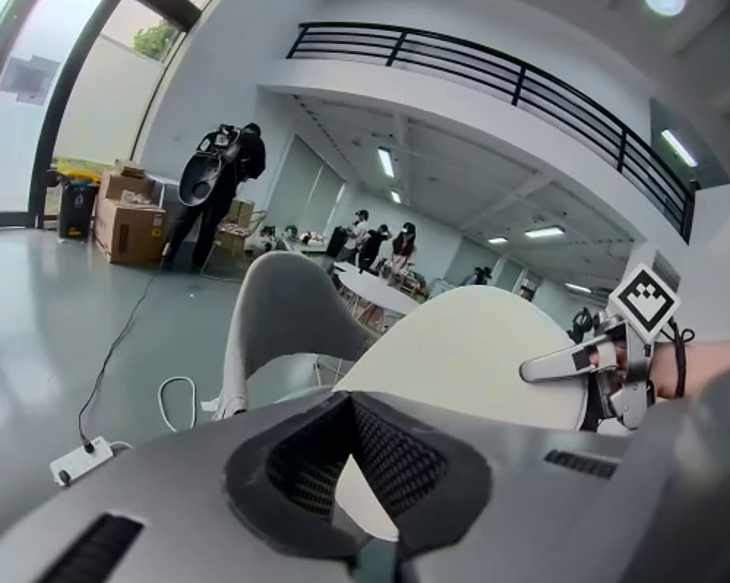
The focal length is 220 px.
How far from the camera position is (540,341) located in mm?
234

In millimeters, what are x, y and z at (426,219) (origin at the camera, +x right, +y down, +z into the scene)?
(1514, -1739, 5186)

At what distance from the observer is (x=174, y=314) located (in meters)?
1.130

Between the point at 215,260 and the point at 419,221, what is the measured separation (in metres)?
4.510

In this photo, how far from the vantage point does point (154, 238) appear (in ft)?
4.697

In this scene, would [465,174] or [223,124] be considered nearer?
[223,124]

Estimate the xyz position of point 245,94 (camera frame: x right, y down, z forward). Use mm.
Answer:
(-1517, -2600, 2036)

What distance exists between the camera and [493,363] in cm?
24.3

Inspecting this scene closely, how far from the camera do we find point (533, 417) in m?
0.198

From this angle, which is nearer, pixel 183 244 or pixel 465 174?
pixel 183 244

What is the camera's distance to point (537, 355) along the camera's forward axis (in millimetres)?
227

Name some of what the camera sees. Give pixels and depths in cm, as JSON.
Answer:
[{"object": "chair", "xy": [288, 322], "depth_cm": 51.8}, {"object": "cushion", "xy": [473, 351], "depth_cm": 25.6}]

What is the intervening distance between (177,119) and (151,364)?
253.3 centimetres

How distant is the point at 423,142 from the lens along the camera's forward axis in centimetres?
295.4

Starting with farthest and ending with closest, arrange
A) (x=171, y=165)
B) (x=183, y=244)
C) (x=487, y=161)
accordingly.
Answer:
(x=487, y=161)
(x=183, y=244)
(x=171, y=165)

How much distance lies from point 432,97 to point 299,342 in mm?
2609

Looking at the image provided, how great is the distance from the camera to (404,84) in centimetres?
181.4

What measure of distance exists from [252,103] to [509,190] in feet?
13.079
